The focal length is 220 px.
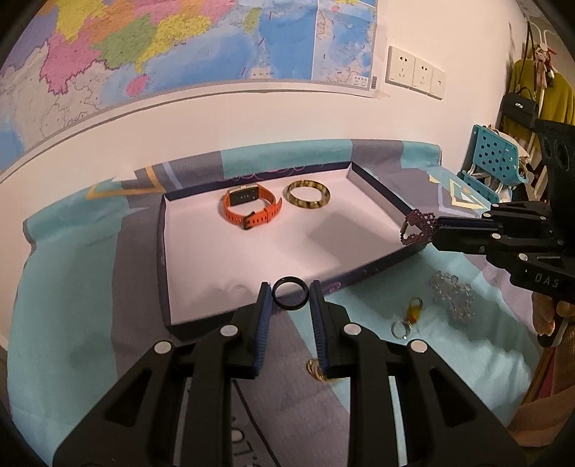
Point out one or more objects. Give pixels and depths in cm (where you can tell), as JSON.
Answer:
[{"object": "tray", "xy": [201, 259], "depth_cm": 21.6}, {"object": "cloth", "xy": [478, 355]}]

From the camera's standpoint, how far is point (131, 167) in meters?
0.273

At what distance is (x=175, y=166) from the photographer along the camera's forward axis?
0.296 m

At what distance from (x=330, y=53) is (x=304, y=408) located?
0.467m

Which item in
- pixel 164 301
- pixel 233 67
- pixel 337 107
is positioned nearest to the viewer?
pixel 164 301

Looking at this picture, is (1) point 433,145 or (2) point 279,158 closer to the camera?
(2) point 279,158

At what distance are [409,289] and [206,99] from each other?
0.365m

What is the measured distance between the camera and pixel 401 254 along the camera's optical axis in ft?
0.710

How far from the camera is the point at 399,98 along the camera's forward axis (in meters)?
0.392

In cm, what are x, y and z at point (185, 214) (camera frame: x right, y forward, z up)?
(-13.5, 26.4, 2.2)

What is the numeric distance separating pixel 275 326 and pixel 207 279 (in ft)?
0.258

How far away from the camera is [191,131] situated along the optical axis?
0.290 m

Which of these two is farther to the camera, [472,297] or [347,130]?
[347,130]

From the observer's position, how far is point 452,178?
17.03 inches

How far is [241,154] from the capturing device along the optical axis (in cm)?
33.3

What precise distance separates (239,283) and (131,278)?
0.121 meters

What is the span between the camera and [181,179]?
0.308 metres

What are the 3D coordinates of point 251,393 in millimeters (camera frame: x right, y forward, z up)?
(-27, 129, -118)
